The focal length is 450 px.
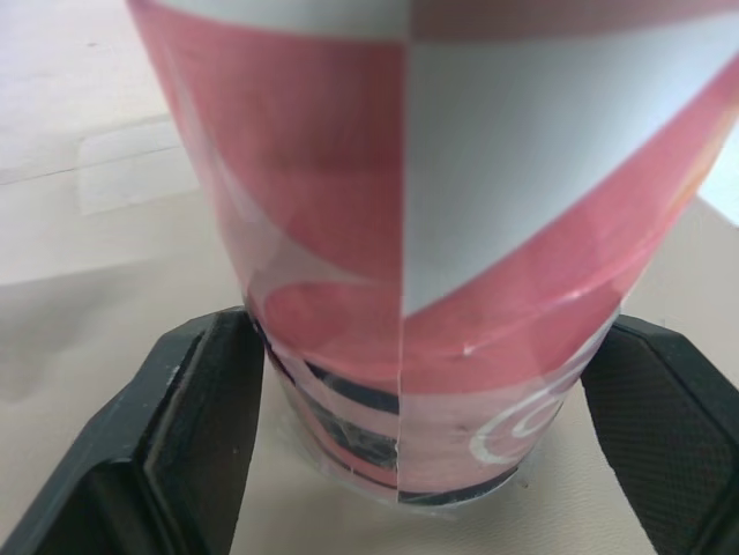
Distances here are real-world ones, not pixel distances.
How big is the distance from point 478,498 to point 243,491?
47mm

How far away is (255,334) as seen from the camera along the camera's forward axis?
0.086 meters

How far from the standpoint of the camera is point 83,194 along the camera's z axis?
0.168m

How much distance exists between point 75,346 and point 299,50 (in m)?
0.111

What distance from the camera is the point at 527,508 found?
0.290 feet

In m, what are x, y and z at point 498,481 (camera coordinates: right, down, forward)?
(0.026, 0.041, 0.090)

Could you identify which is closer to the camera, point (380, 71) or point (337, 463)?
point (380, 71)

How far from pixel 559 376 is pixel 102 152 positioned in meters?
0.195

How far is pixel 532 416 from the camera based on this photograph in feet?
0.240

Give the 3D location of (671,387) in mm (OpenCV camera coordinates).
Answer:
(44, 16, 65)

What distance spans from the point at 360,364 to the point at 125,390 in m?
0.033

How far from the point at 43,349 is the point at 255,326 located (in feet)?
0.256

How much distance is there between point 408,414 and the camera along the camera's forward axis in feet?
0.208

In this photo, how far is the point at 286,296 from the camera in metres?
0.061

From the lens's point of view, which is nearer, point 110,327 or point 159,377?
point 159,377

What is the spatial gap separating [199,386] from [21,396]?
7.9 cm

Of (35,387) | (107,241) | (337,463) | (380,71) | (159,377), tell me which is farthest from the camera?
(107,241)

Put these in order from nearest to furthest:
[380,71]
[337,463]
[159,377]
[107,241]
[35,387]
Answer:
[380,71] → [159,377] → [337,463] → [35,387] → [107,241]

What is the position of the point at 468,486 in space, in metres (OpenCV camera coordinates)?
(0.019, 0.040, 0.086)

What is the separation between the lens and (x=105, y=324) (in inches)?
4.89

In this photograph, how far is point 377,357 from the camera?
5.8cm

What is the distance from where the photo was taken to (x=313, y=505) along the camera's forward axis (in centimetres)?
8.9

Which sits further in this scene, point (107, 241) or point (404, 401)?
point (107, 241)
